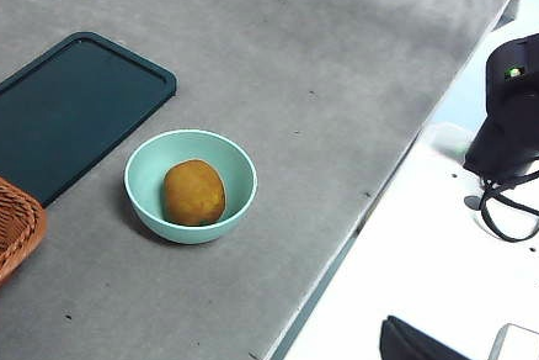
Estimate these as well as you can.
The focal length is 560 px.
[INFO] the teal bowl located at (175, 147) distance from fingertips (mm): 433
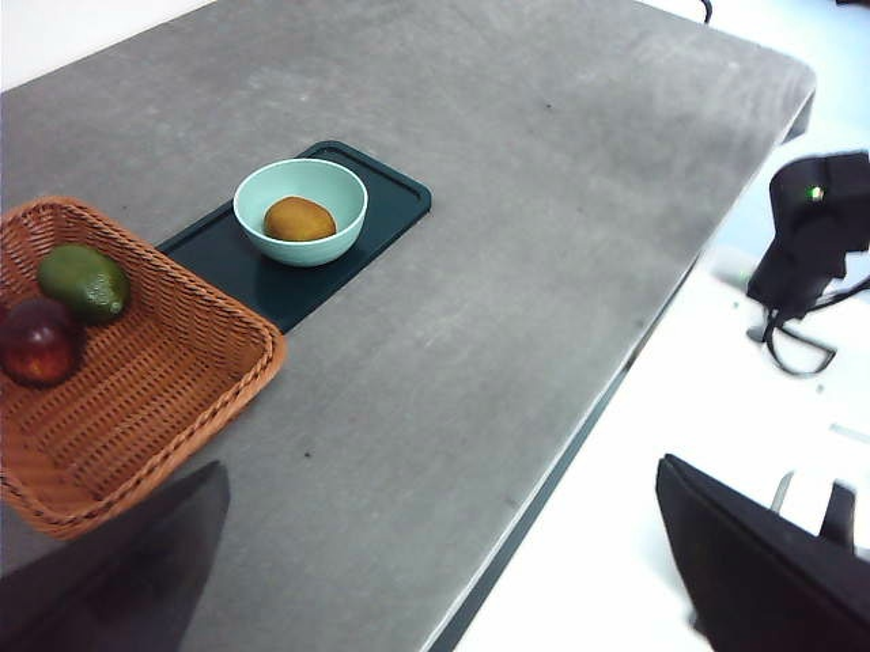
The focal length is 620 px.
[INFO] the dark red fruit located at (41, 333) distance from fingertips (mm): 443
